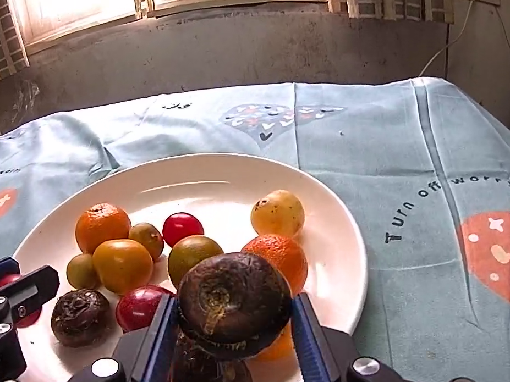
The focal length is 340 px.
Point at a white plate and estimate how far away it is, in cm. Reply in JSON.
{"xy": [218, 187], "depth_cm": 30.1}
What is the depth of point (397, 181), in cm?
27.5
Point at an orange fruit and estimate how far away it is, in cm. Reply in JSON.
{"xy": [105, 222], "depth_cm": 23.8}
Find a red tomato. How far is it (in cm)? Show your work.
Position in the image: (181, 224)
Edge pixels: (162, 234), (198, 220)
Size in pixels = √((198 − 162)² + (234 − 220)²) = 39 px
Physical size ≈ 2.9 cm
Distance = focal length × physical size / size in pixels = 340 × 2.9 / 39 = 25.3 cm
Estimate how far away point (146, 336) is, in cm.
9.4
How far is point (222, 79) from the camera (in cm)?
99.1
